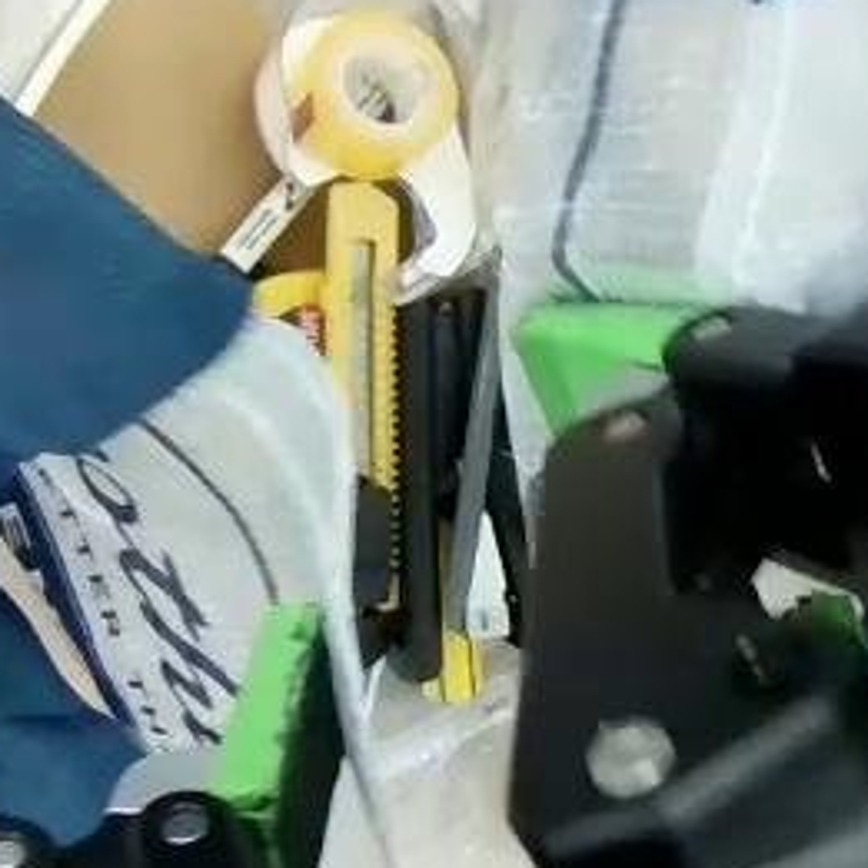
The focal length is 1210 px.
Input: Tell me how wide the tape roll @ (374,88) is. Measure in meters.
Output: Roughly 0.05 m
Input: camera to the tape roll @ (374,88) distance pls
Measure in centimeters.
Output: Roughly 37 cm
